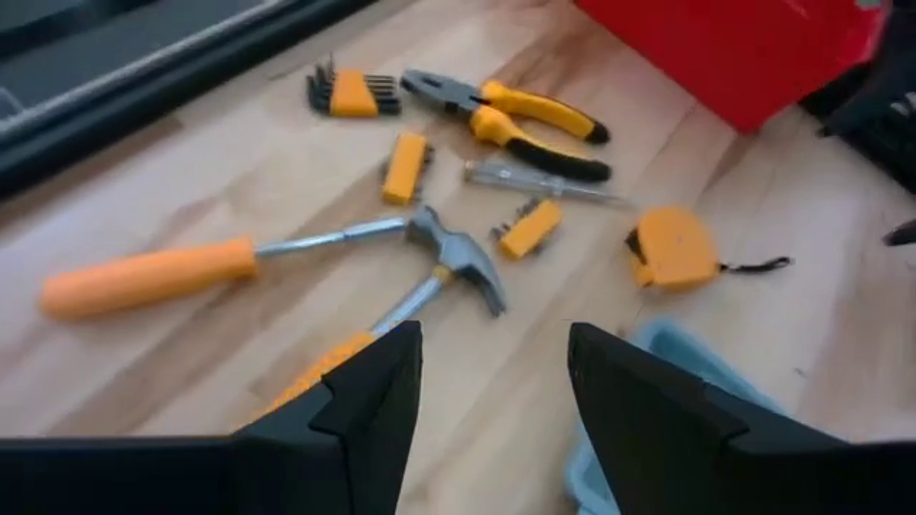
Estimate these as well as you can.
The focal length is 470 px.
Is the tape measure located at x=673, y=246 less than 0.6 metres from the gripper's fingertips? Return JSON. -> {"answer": true}
